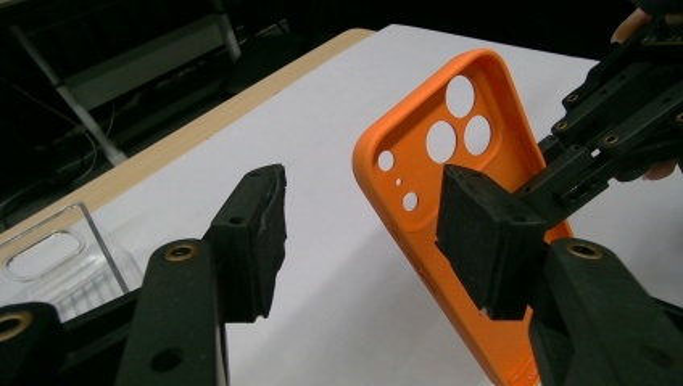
In this photo, does the surface at column 264, row 44 lie less than 700 millimeters from the point the shot was taken from?
No
In this photo, does the phone case at pixel column 485, row 105 lie less than 70 millimeters from the point the shot was taken from?
No
In this photo, does the surface at column 136, row 150 lie less than 3100 millimeters from the point the shot was taken from?
Yes
